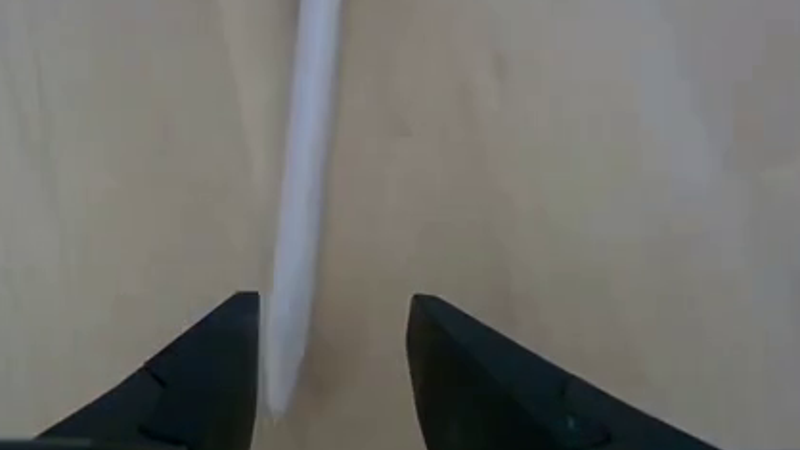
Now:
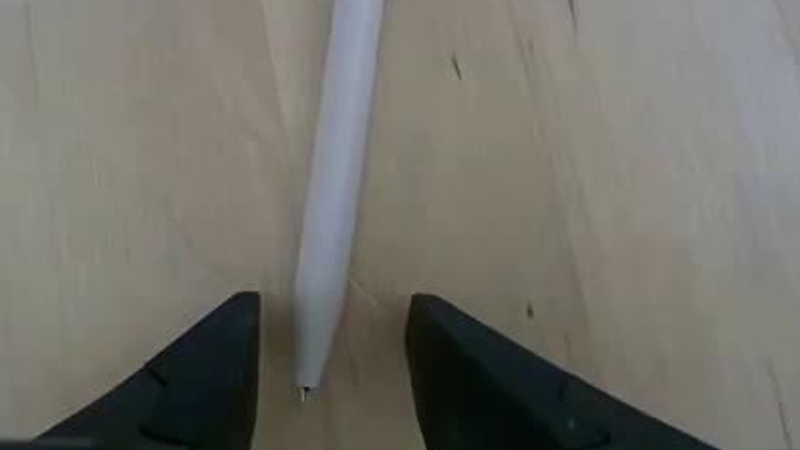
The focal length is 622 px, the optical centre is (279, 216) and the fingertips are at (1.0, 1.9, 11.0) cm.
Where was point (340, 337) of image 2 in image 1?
[308, 361]
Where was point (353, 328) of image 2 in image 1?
[317, 353]
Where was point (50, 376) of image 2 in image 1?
[68, 399]
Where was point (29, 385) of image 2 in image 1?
[51, 406]
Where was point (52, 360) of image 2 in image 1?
[70, 387]
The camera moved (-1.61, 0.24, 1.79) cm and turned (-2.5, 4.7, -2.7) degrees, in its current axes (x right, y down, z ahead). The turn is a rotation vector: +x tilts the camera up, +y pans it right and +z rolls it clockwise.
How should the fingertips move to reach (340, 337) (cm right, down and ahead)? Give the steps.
In image 1: (308, 361)
Lens distortion: small
Without the rotation = (308, 361) rotated by (2.5, -4.7, 2.7) degrees = (251, 333)
Disparity in x = 251 − 340 = -89 px
Pixels from centre = 251 − 279 = -28 px
Depth = (focal length × move right − pixels from centre × move ahead) ÷ disparity = (622 × (-1.61) − (-28) × 1.79) ÷ (-89) = (-1001.42 − (-50.12)) ÷ (-89) = -951.3 ÷ (-89) = 10.7 cm
Right of the camera = (x − centre x) × depth ÷ focal length = (340 − 279) × 10.7 ÷ 622 = 1.0 cm
Down from the camera = (y − centre y) × depth ÷ focal length = (337 − 216) × 10.7 ÷ 622 = 2.1 cm
Offset = (right, down, depth) − fingertips = (1.0, 2.1, 10.7) − (1.0, 1.9, 11.0) = (0.0, 0.2, -0.3) cm
Between the fingers? yes
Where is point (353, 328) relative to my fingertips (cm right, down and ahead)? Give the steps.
In image 1: (317, 353)
Lens distortion: small
Without the rotation = (317, 353) rotated by (2.5, -4.7, 2.7) degrees = (260, 325)
Disparity in x = 260 − 353 = -93 px
Pixels from centre = 260 − 279 = -19 px
Depth = (focal length × move right − pixels from centre × move ahead) ÷ disparity = (622 × (-1.61) − (-19) × 1.79) ÷ (-93) = (-1001.42 − (-34.01)) ÷ (-93) = -967.41 ÷ (-93) = 10.4 cm
Right of the camera = (x − centre x) × depth ÷ focal length = (353 − 279) × 10.4 ÷ 622 = 1.2 cm
Down from the camera = (y − centre y) × depth ÷ focal length = (328 − 216) × 10.4 ÷ 622 = 1.9 cm
Offset = (right, down, depth) − fingertips = (1.2, 1.9, 10.4) − (1.0, 1.9, 11.0) = (0.2, 0.0, -0.6) cm
Between the fingers? yes
